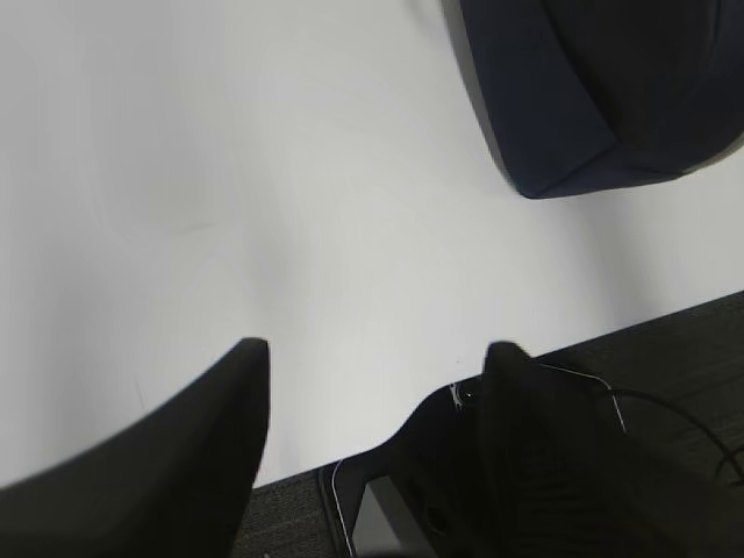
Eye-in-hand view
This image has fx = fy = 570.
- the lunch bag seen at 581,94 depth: 33.3 centimeters
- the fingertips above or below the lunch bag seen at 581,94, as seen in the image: Below
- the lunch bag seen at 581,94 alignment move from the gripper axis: Right: 11.7 centimeters and up: 4.6 centimeters
